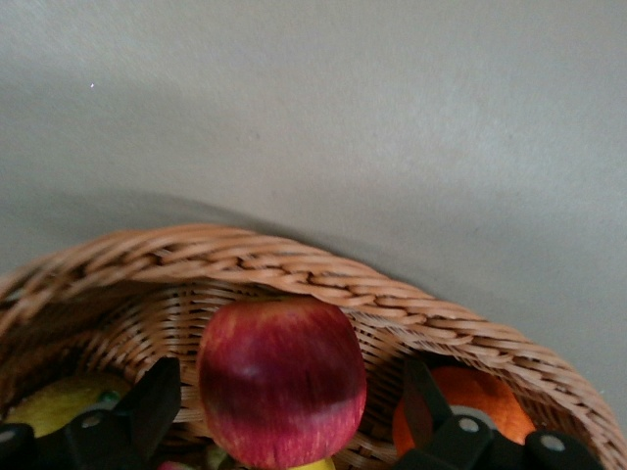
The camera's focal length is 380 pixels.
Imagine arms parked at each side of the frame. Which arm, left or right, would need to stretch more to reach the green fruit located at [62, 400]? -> Right.
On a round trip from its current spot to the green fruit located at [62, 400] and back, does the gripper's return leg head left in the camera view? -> No.
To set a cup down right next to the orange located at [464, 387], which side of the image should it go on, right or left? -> Right.
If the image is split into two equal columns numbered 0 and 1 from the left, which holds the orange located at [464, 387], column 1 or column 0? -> Column 1.
